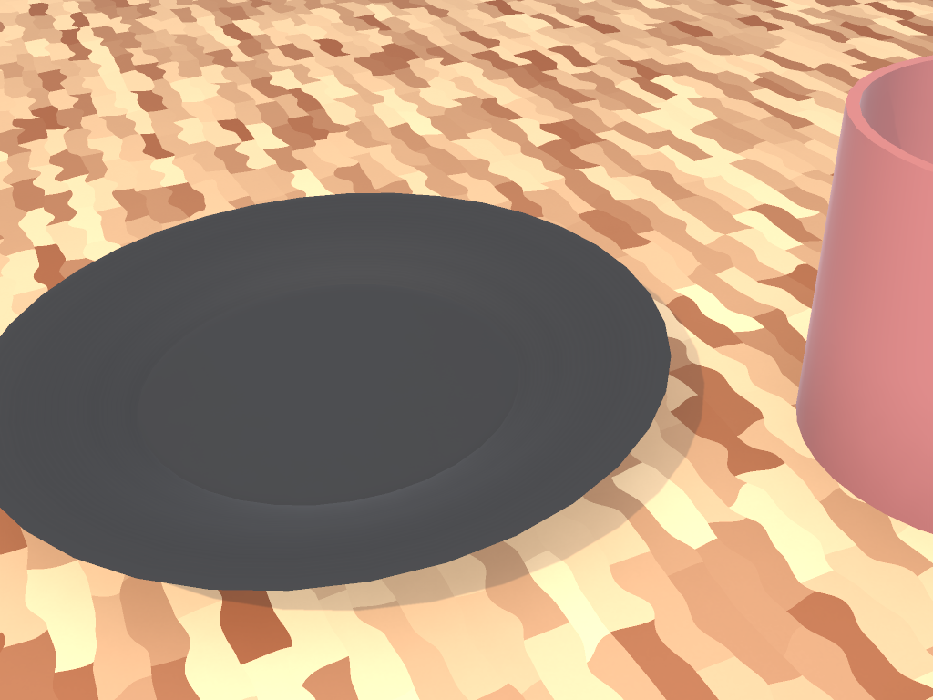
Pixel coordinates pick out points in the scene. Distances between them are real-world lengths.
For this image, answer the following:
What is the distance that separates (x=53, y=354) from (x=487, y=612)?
0.487ft

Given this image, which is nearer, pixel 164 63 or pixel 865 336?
pixel 865 336

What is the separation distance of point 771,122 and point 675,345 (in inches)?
7.14

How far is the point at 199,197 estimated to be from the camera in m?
0.412

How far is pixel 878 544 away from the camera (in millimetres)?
243

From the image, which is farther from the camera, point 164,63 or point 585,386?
point 164,63

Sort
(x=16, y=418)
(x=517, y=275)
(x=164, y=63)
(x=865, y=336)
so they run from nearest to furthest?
1. (x=865, y=336)
2. (x=16, y=418)
3. (x=517, y=275)
4. (x=164, y=63)

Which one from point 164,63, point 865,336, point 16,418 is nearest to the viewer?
point 865,336

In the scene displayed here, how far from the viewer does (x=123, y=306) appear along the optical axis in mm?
322

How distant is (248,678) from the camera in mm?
218

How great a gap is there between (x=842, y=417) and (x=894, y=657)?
59 millimetres

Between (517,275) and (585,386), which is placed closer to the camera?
(585,386)

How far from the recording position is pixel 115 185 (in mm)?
424

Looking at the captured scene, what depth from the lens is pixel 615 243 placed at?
36.7 centimetres

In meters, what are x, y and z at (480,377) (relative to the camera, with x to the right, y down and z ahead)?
(0.004, 0.008, 0.297)

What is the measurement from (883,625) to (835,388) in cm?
5.7

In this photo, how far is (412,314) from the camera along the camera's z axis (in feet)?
1.069

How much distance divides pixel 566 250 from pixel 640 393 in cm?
7.8

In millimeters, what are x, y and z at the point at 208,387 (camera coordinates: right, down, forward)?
(-72, 11, 298)

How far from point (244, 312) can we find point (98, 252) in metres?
0.080

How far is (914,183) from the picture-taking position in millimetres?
213

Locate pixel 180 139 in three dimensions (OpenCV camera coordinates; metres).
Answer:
(-0.123, -0.091, 0.461)

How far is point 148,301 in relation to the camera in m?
0.326
